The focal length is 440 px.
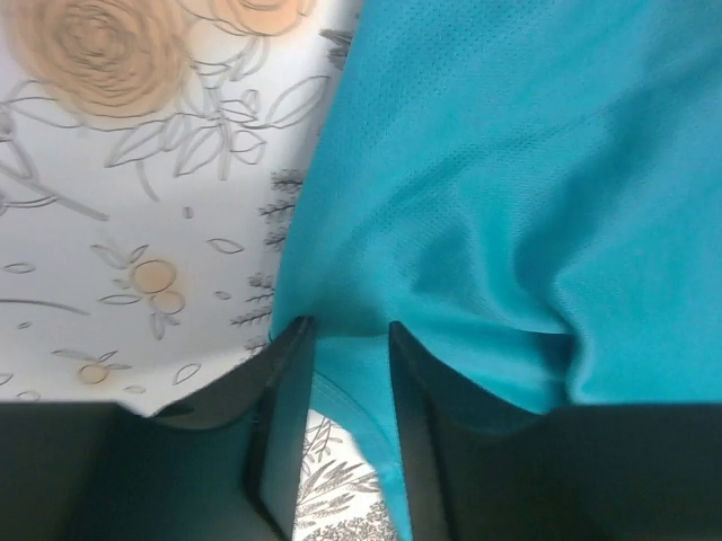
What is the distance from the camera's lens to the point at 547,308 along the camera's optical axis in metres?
0.157

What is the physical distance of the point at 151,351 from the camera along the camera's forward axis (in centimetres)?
14.7

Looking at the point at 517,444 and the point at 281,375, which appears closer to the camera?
the point at 517,444

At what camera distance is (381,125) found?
0.120m

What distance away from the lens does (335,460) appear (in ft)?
0.634

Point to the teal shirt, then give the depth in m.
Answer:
[508, 169], 0.137 m

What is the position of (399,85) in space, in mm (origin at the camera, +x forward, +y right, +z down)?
(116, 13, -50)

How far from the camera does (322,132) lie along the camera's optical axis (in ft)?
0.398

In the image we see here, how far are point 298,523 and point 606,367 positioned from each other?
154 mm

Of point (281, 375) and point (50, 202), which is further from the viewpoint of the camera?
point (50, 202)

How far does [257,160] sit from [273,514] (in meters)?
0.090

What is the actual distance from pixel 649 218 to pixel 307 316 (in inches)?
4.70

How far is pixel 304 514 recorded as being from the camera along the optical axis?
8.10 inches

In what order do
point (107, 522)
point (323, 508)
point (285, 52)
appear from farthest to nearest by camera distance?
point (323, 508) > point (285, 52) > point (107, 522)

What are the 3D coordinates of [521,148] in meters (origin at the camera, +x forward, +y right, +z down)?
(0.134, 0.052, -0.038)

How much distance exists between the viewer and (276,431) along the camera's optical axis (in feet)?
0.289

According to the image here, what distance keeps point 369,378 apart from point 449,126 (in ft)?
0.308

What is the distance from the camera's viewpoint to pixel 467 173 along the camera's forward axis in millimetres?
135
